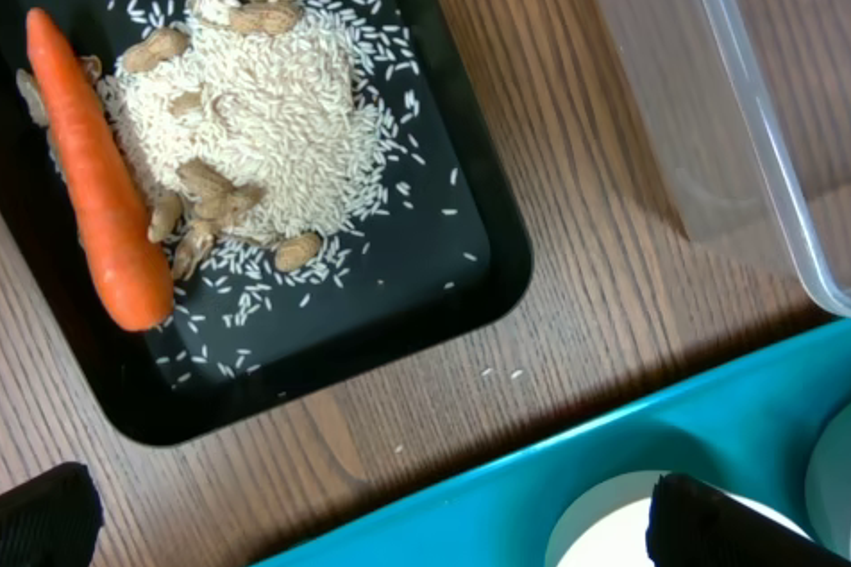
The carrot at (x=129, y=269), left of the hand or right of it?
left
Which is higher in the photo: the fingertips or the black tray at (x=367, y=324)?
the black tray at (x=367, y=324)
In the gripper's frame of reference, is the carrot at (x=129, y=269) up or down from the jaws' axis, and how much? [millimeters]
25 millimeters down
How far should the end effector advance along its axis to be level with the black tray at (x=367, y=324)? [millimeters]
164 millimeters
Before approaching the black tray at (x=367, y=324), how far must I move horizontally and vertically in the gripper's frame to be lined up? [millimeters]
3 millimeters left, 60 millimeters down
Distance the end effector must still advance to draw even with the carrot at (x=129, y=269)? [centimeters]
14.8 centimeters
